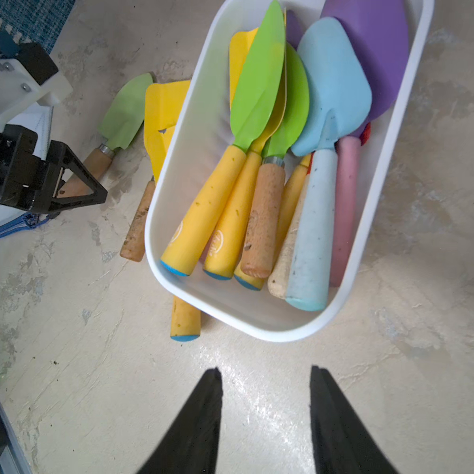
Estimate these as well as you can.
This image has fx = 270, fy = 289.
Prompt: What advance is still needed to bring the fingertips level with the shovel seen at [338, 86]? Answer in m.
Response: ~0.155m

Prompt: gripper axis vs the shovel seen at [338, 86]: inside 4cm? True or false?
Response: False

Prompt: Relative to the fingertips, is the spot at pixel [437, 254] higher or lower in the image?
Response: Higher

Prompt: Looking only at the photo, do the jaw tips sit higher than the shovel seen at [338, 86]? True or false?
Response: False

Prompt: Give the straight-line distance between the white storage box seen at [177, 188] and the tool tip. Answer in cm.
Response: ~17.2cm

